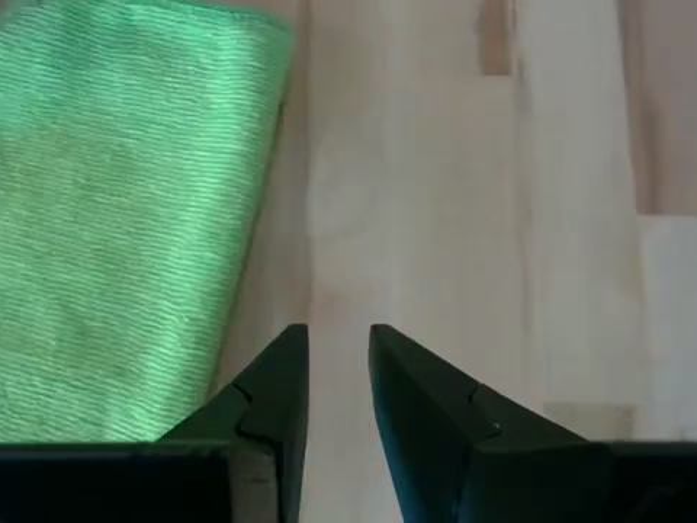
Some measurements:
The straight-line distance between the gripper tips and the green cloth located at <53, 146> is 150 mm.
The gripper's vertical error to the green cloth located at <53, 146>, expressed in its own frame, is 37 mm up.
